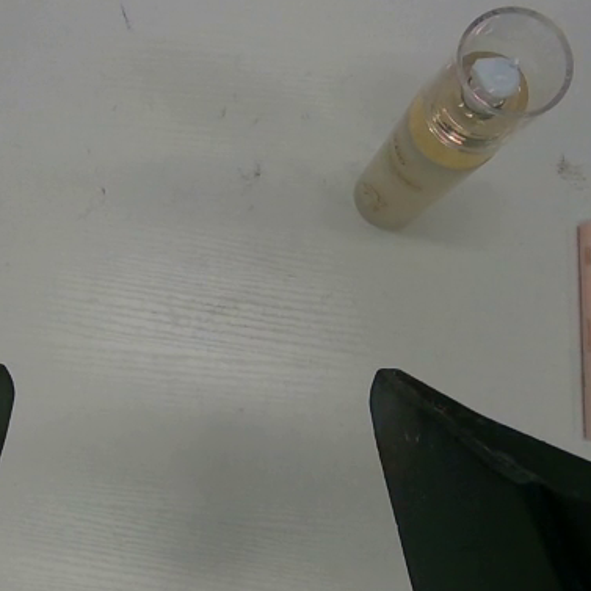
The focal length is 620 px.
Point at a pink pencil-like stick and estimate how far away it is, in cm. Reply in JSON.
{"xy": [590, 229], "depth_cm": 36.4}
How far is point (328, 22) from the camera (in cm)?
38.9
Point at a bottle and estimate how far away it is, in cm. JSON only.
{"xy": [510, 72], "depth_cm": 21.9}
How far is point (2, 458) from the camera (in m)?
0.359
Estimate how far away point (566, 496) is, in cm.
7.1
